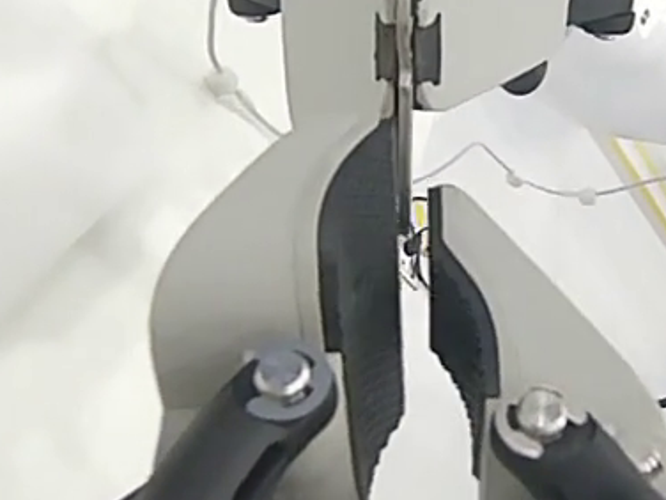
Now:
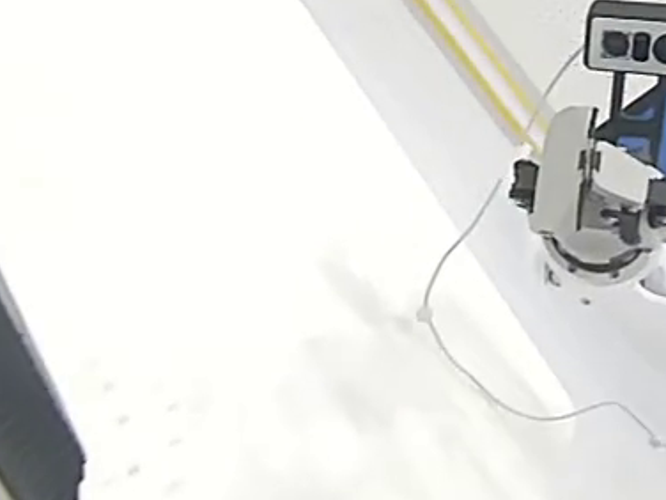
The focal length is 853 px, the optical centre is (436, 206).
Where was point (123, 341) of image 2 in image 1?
out of view
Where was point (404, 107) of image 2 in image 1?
out of view
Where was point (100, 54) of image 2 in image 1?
out of view
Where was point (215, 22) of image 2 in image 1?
out of view
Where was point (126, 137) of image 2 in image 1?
out of view
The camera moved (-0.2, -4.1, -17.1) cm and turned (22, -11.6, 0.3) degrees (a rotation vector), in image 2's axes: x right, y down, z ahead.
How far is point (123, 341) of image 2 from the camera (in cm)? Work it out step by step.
Same point in image 1: out of view, so can't triangulate
Depth by eye ≈ 42.4 cm
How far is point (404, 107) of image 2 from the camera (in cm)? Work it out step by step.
Same point in image 1: out of view, so can't triangulate
Depth by eye ≈ 262.1 cm
